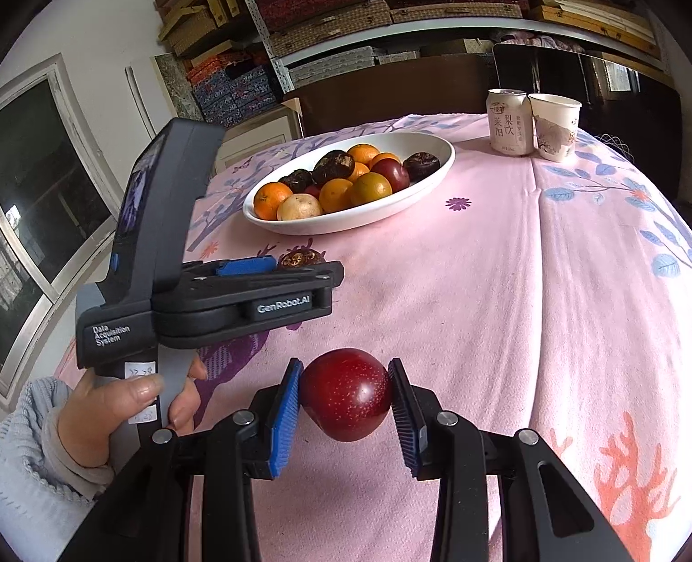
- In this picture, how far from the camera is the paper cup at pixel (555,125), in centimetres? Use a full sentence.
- The distance from the camera to the paper cup at pixel (555,125) is 22.3 cm.
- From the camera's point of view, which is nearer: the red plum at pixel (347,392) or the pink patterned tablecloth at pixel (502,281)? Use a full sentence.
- Of the red plum at pixel (347,392) and the pink patterned tablecloth at pixel (502,281), the one in front from the camera's view is the red plum.
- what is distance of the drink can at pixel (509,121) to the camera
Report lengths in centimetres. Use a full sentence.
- The camera sees the drink can at pixel (509,121) at a depth of 26.5 cm.
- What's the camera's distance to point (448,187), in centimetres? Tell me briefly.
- Point (448,187) sits 27.2 cm from the camera.
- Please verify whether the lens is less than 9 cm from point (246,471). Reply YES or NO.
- YES.
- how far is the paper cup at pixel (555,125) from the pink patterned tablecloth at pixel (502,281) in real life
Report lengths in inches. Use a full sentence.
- The actual distance between the pink patterned tablecloth at pixel (502,281) and the paper cup at pixel (555,125) is close to 9.7 in.
